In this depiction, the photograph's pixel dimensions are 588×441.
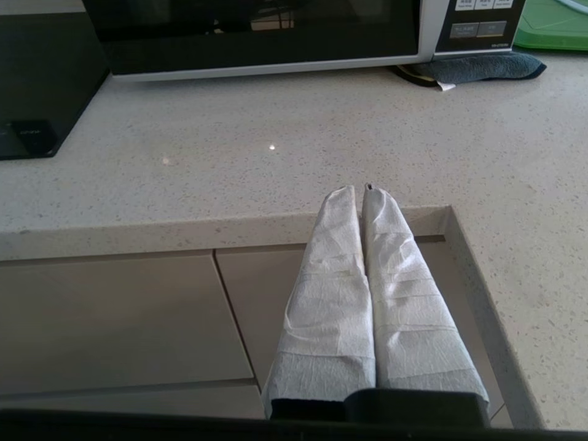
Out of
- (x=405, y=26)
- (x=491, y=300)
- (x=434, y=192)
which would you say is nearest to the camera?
(x=491, y=300)

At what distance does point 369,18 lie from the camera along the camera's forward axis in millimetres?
435

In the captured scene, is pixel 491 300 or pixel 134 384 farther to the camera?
pixel 134 384

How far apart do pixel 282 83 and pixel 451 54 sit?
20.7cm

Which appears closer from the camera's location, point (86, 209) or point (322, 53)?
point (86, 209)

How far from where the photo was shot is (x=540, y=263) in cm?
28.6

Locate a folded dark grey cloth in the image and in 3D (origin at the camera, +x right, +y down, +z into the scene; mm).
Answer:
(476, 66), at (222, -188, 466)

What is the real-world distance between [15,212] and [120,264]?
10.8cm

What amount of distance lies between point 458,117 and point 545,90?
125 mm

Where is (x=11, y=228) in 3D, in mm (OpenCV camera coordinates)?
(-244, 7, 357)

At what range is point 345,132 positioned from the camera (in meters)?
0.410

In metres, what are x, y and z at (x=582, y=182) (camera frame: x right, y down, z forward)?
(0.258, -0.034, 0.336)

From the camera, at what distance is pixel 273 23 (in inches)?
17.15

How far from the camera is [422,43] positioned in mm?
451

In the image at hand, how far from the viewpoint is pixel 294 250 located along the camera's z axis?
14.31 inches

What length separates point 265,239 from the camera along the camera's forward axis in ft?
1.152

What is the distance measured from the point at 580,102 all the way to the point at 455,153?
180 mm

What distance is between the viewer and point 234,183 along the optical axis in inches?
14.54

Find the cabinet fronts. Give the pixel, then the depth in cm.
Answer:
[78,319], 42.2 cm
